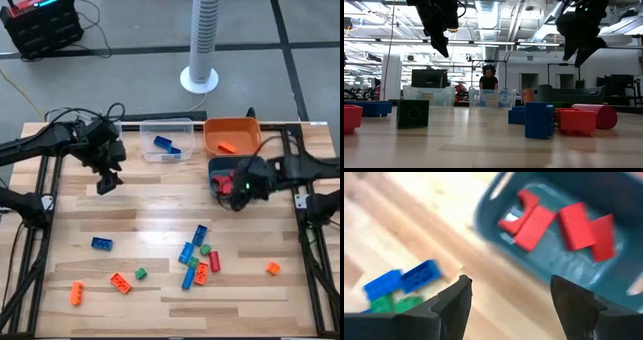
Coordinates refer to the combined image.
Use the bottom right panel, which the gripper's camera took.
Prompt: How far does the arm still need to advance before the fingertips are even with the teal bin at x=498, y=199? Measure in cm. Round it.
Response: 12 cm.

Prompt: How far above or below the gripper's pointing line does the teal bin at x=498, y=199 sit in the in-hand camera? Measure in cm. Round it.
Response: Up: 6 cm.

